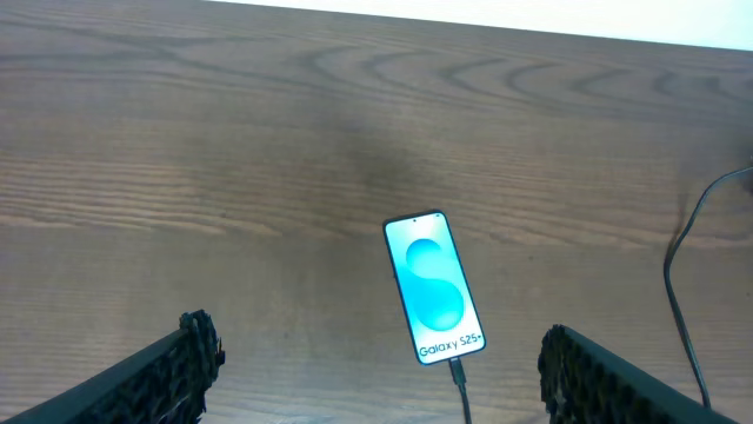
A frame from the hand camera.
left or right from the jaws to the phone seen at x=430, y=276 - Right
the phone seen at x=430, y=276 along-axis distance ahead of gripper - 277 mm
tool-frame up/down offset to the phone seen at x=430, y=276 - Down: 177 mm
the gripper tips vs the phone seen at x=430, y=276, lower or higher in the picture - Lower
